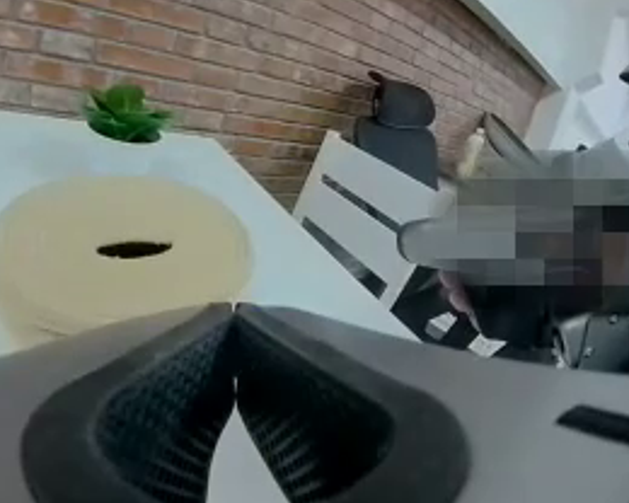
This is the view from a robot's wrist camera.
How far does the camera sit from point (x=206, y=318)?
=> 10.6 cm
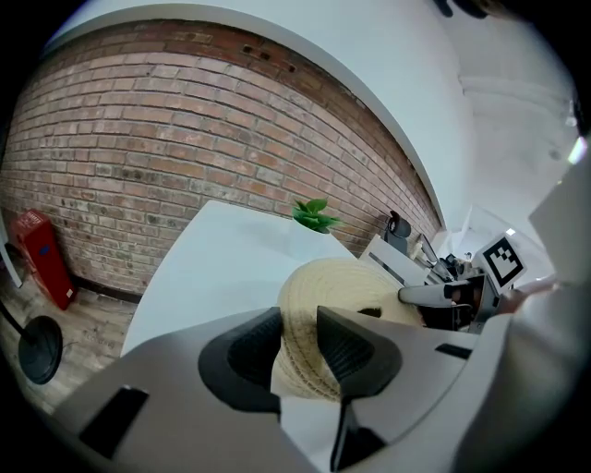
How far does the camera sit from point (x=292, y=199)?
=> 65.3 cm
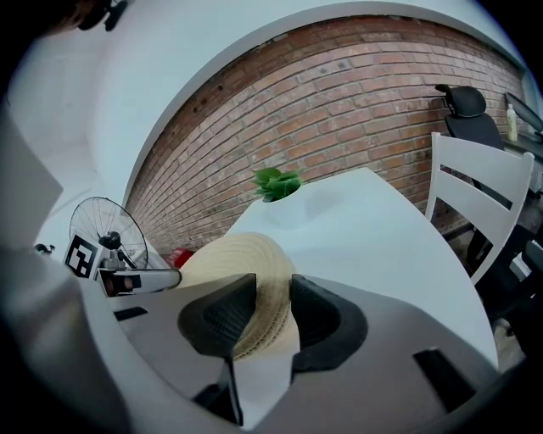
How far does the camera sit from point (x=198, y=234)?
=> 108.6 cm
